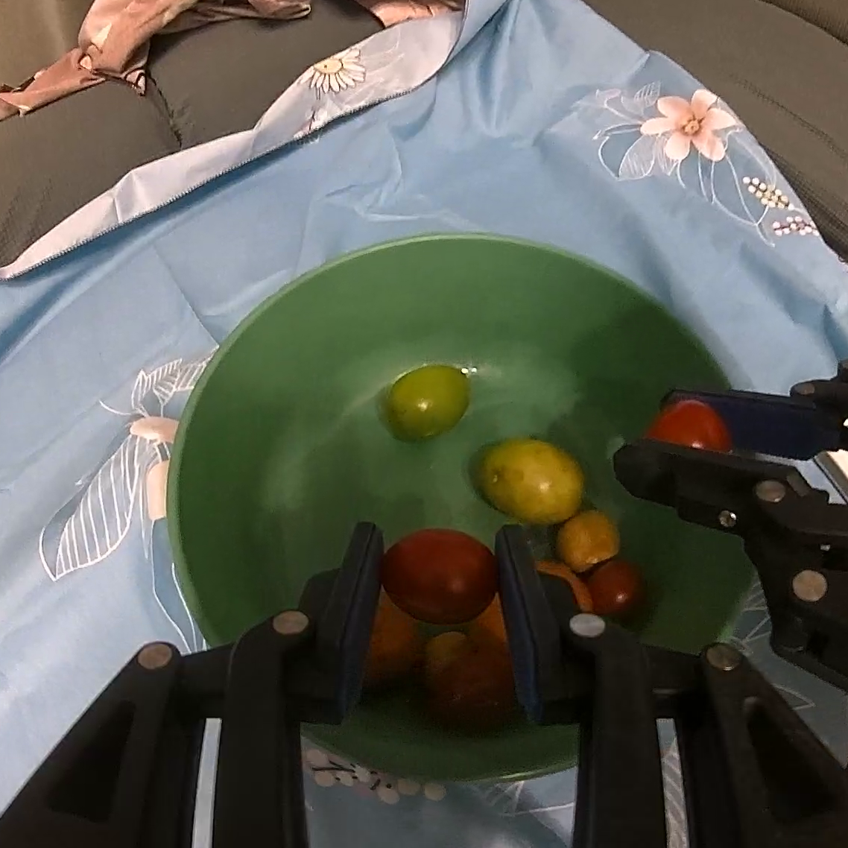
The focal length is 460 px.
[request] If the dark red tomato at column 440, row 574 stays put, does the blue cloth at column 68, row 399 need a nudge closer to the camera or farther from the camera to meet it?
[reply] Closer
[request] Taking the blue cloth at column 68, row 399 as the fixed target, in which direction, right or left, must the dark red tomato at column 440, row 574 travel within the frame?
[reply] Left
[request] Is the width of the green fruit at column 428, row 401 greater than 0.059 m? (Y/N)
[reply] N
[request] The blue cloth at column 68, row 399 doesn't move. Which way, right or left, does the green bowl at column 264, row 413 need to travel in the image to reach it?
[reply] Left
